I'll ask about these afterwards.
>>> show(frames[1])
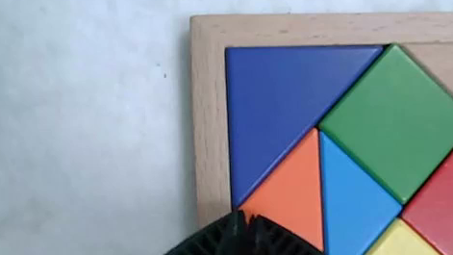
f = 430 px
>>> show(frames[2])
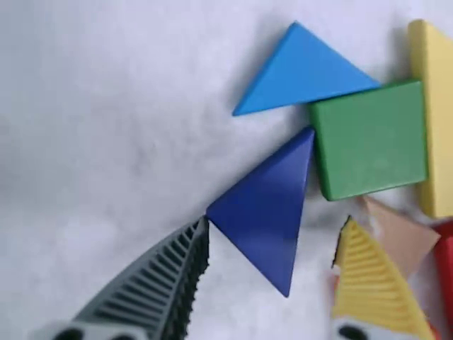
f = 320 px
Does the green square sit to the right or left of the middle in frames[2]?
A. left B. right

B

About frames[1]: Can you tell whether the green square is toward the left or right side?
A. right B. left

A

